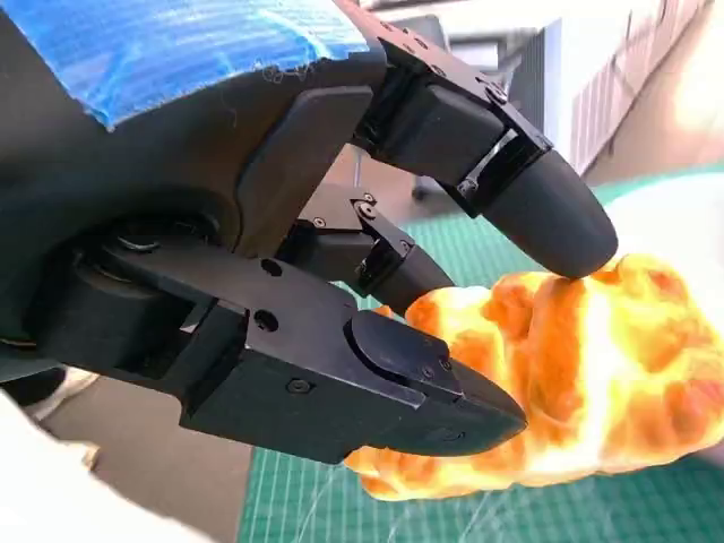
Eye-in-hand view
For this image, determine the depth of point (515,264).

40.9cm

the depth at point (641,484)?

24.0cm

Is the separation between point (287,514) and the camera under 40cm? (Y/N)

Y

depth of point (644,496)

23.5cm

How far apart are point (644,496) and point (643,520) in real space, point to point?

1.4cm

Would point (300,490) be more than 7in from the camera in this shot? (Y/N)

Y

